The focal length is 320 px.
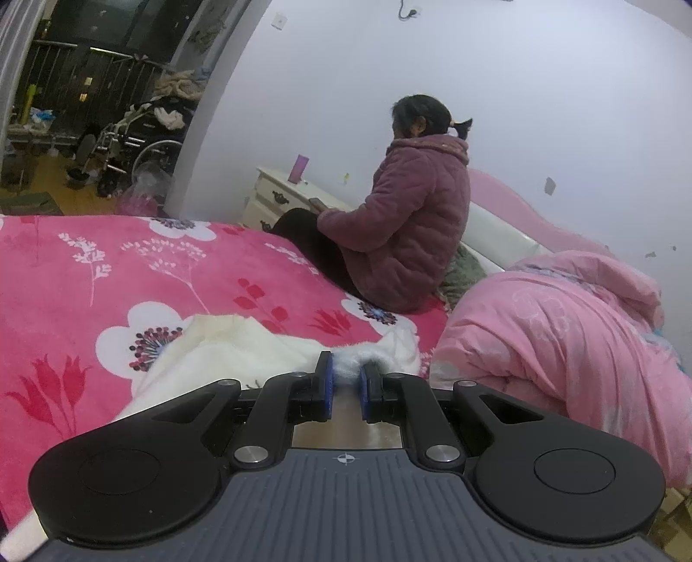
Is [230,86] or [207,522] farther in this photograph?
[230,86]

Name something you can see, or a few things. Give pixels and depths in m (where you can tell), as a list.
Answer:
- cream knit sweater (242, 350)
- bunched pink quilt (562, 337): 0.480 m
- pink floral bedspread (108, 277): 0.499 m
- seated person (402, 216): 0.855 m

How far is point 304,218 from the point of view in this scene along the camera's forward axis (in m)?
1.10

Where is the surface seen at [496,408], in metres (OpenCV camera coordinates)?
(0.043, 0.035, 0.082)

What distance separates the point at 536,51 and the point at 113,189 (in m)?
2.66

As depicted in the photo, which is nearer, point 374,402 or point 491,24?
point 374,402

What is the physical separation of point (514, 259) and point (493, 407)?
1437 mm

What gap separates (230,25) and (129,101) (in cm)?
114.8

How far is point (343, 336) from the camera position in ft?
2.40

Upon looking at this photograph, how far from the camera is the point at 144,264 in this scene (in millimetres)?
591

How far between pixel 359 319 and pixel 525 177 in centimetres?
113.1

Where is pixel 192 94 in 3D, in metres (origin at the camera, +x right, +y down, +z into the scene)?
(-0.936, -1.152, 1.544)

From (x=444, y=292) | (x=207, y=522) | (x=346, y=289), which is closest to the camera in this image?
(x=207, y=522)

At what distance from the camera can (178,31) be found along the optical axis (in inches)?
79.12

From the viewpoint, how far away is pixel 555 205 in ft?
4.14

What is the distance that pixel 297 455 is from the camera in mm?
63

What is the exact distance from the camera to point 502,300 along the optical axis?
0.58 meters

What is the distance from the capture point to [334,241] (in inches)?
38.82
